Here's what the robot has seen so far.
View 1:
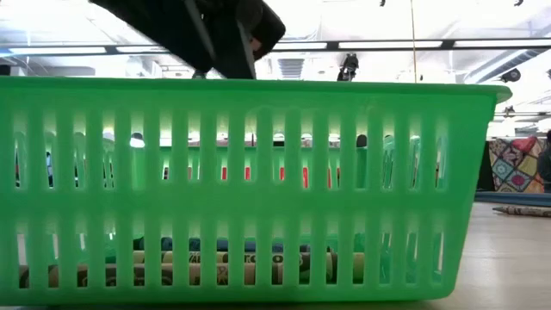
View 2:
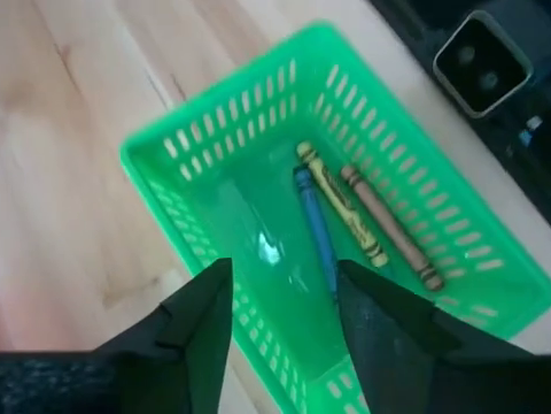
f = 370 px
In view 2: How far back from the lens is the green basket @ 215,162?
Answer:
About 7.8 in from the camera.
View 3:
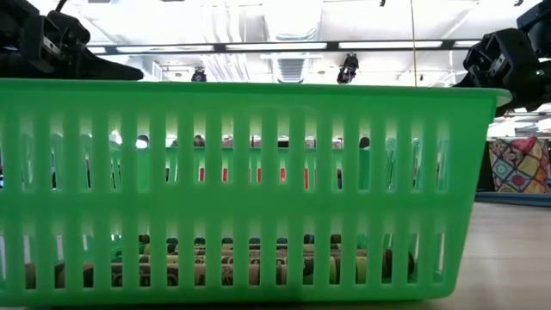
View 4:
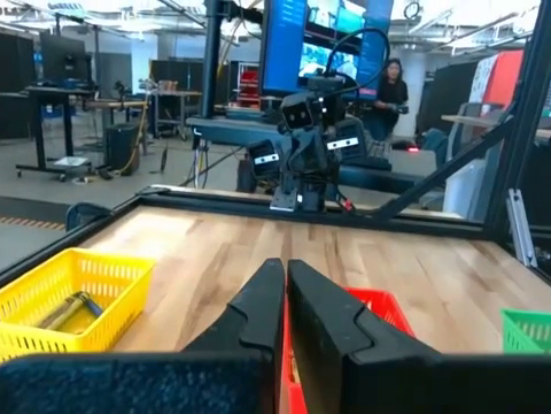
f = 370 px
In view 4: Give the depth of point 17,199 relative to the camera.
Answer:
Looks like 125.1 in.
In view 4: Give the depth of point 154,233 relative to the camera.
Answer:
25.0 in from the camera.
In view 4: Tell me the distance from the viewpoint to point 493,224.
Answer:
Estimated at 29.1 in.
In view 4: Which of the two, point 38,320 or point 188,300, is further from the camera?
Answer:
It's point 188,300.
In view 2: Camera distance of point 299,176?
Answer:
Maybe 7.9 in.
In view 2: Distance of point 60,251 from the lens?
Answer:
Approximately 7.6 in.
